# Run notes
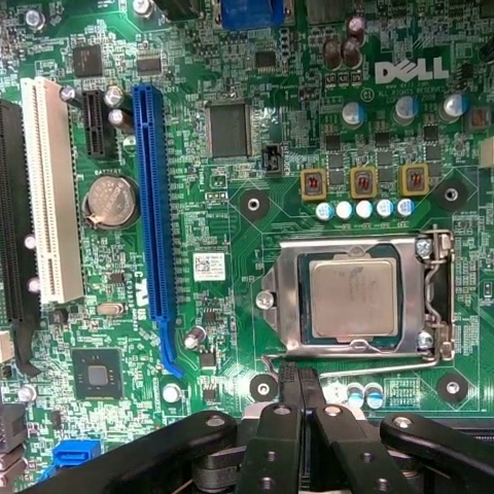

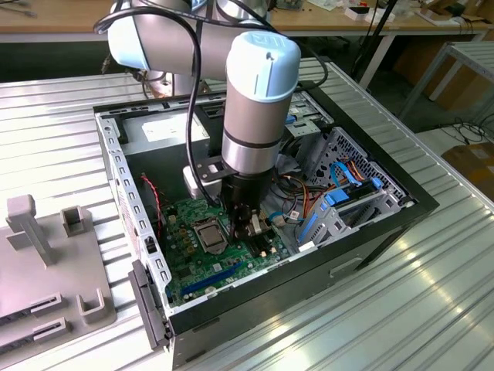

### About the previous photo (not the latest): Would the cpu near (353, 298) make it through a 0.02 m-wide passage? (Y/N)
N

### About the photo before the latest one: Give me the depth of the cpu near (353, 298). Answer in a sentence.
From the lens, the cpu near (353, 298) is about 0.155 m away.

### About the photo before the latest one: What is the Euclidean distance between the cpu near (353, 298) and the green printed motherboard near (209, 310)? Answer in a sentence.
The 3D distance between the cpu near (353, 298) and the green printed motherboard near (209, 310) comes to 0.058 m.

